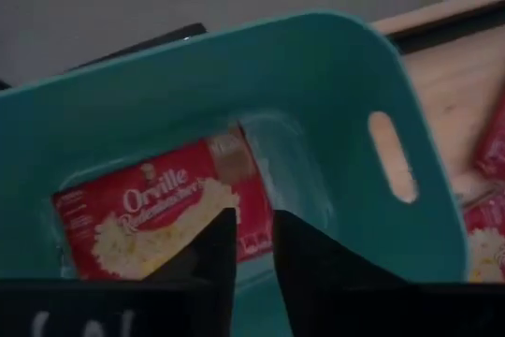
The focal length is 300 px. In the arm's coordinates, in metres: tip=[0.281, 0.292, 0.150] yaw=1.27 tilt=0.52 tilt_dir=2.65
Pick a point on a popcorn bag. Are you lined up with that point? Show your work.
Popcorn bag: at (501, 158)
Going straight down, the gripper lands at: (223, 222)
Error right in the image ≈ 0.265 m
Error up in the image ≈ 0.058 m
Image right, in the arm's axes = (cos(yaw), sin(yaw)) = (cos(1.27), sin(1.27)) = (0.296, 0.955)
Image up, in the arm's axes = (-sin(yaw), cos(yaw)) = (-0.955, 0.296)
Move = error right × image right + error up × image up = 0.265 × (0.296, 0.955) + 0.058 × (-0.955, 0.296) = (0.023, 0.270) m
Target = tip + move = (0.281, 0.292) + (0.023, 0.270) = (0.304, 0.562) m
Length of the move = √(0.023² + 0.270²) = 0.271 m
Lined up (within 0.02 m)? 0.271 ≥ 0.02, so no
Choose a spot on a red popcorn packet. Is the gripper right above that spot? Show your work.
Red popcorn packet: at (136, 213)
Going straight down, the gripper lands at: (223, 222)
Error right in the image ≈ -0.072 m
Error up in the image ≈ 0.006 m
Image right, in the arm's axes = (cos(yaw), sin(yaw)) = (cos(1.27), sin(1.27)) = (0.296, 0.955)
Image up, in the arm's axes = (-sin(yaw), cos(yaw)) = (-0.955, 0.296)
Move = error right × image right + error up × image up = -0.072 × (0.296, 0.955) + 0.006 × (-0.955, 0.296) = (-0.027, -0.067) m
Target = tip + move = (0.281, 0.292) + (-0.027, -0.067) = (0.254, 0.225) m
Length of the move = √((-0.027)² + (-0.067)²) = 0.072 m
Lined up (within 0.02 m)? 0.072 ≥ 0.02, so no
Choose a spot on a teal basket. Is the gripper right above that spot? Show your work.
Teal basket: at (304, 70)
Going straight down, the gripper lands at: (223, 222)
Error right in the image ≈ 0.051 m
Error up in the image ≈ 0.105 m
Image right, in the arm's axes = (cos(yaw), sin(yaw)) = (cos(1.27), sin(1.27)) = (0.296, 0.955)
Image up, in the arm's axes = (-sin(yaw), cos(yaw)) = (-0.955, 0.296)
Move = error right × image right + error up × image up = 0.051 × (0.296, 0.955) + 0.105 × (-0.955, 0.296) = (-0.085, 0.080) m
Target = tip + move = (0.281, 0.292) + (-0.085, 0.080) = (0.196, 0.372) m
Length of the move = √((-0.085)² + 0.080²) = 0.117 m
Lined up (within 0.02 m)? 0.117 ≥ 0.02, so no
